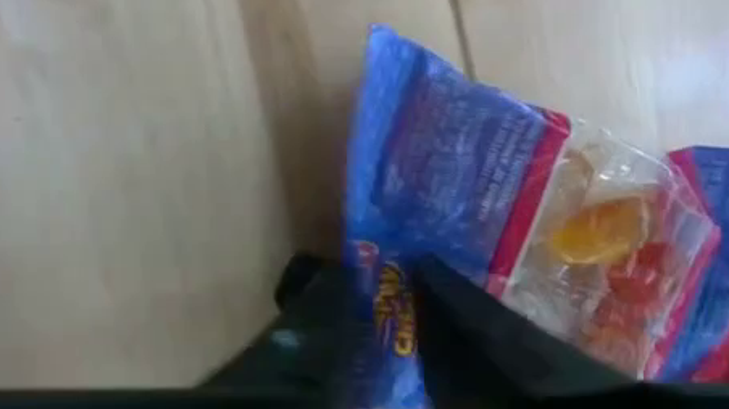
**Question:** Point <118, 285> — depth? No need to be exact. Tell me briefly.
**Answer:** Looking through the camera, point <118, 285> is about 99 millimeters away.

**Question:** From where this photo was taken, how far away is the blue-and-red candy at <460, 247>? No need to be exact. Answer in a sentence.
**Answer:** By my estimate, the blue-and-red candy at <460, 247> is 98 millimeters from the camera.

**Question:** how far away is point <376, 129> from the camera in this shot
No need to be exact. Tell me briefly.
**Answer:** The scene depth at point <376, 129> is 95 millimeters.

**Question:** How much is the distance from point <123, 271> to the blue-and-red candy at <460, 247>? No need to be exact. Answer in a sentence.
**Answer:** Taking depth into account, point <123, 271> and the blue-and-red candy at <460, 247> are 64 millimeters apart.

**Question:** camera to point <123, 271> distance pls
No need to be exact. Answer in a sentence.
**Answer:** The estimated depth of point <123, 271> from the camera is 99 millimeters.

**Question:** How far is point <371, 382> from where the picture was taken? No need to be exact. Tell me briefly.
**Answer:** Point <371, 382> lies at roughly 96 millimeters from the camera.

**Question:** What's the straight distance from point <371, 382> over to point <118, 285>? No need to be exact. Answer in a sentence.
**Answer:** The vector from point <371, 382> to point <118, 285> has a length of 51 millimeters.

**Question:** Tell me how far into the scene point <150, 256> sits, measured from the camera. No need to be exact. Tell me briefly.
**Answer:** The scene depth at point <150, 256> is 100 millimeters.

